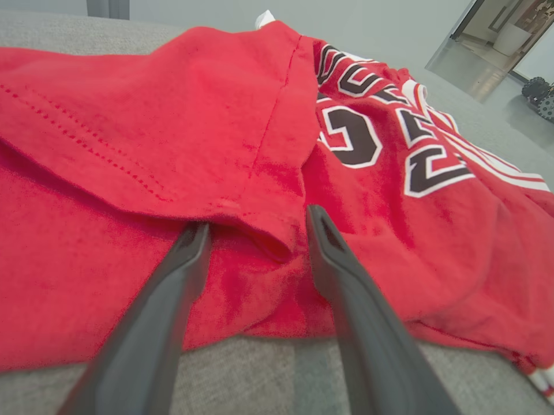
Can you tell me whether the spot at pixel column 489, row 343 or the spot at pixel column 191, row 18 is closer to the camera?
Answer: The spot at pixel column 489, row 343 sits closer.
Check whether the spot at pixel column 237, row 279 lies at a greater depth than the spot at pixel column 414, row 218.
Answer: no
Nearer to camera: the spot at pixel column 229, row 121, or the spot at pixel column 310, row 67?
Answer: Should be the spot at pixel column 229, row 121.
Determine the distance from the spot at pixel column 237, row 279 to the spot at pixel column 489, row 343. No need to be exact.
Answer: ~11 centimeters
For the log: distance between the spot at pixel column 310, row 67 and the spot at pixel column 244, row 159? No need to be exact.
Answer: roughly 11 centimeters
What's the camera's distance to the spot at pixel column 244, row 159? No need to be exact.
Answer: Its depth is about 12 centimeters.
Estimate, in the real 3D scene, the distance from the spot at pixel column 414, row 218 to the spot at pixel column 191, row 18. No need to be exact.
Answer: About 60 centimeters, straight-line.
